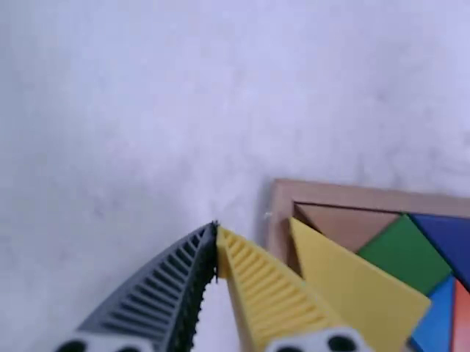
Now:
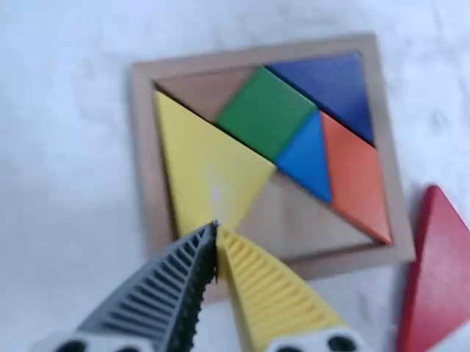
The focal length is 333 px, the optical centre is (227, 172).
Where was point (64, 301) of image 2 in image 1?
out of view
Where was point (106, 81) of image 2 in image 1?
[244, 185]
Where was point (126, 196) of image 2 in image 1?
hidden
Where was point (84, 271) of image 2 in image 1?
out of view
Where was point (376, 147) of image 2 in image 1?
out of view
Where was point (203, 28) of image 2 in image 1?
[349, 159]
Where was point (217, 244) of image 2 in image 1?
on the gripper
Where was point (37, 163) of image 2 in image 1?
hidden
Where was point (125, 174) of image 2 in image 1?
hidden
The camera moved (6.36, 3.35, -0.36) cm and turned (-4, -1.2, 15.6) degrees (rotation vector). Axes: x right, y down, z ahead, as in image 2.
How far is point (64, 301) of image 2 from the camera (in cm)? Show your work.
Same point in image 1: out of view, so can't triangulate
Estimated depth ≈ 14.6 cm
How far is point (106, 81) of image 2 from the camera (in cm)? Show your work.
Same point in image 1: (244, 185)
Lens distortion: small
With the camera's turn undone = (244, 185) rotated by (4, 1.2, -15.6) degrees = (251, 156)
Disparity in x = 251 - 106 = 145 px
Pixels from centre = 251 - 227 = 24 px
Depth = (focal length * move right - pixels from centre * move ahead) / disparity = (333 * 6.36 - 24 * (-0.36)) / 145 = (2117.88 - (-8.64)) / 145 = 2126.52 / 145 = 14.7 cm
